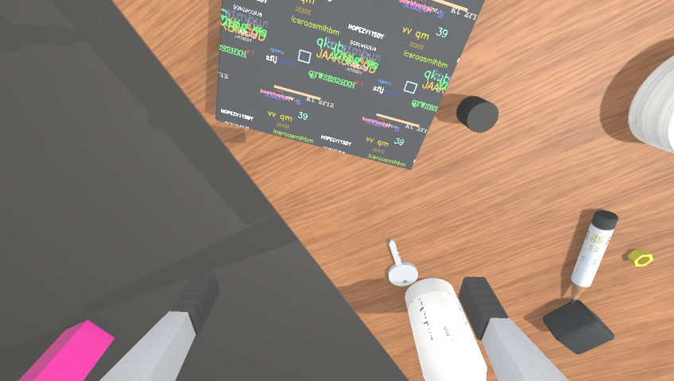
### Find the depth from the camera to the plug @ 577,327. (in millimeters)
~251 millimeters

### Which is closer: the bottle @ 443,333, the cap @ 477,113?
The cap

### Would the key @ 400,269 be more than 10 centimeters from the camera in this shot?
Yes

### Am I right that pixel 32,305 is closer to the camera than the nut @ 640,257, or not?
No

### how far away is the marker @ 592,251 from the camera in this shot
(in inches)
~8.8 inches

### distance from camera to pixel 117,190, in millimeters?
~1065 millimeters

